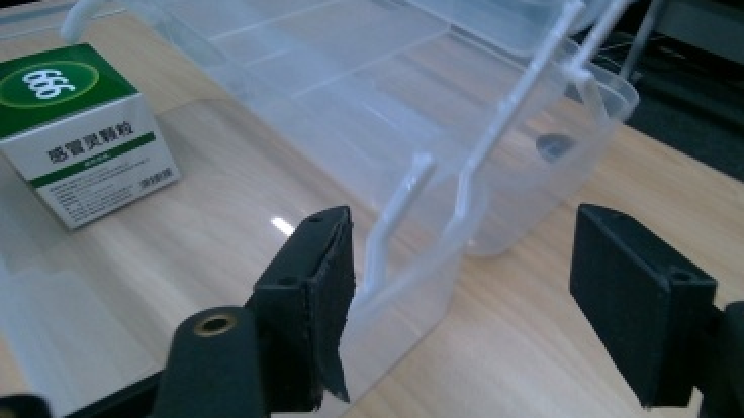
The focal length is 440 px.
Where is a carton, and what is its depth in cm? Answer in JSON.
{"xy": [73, 116], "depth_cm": 26.6}
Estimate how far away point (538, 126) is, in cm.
42.1
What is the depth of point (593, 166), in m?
0.383
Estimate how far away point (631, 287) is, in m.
0.077
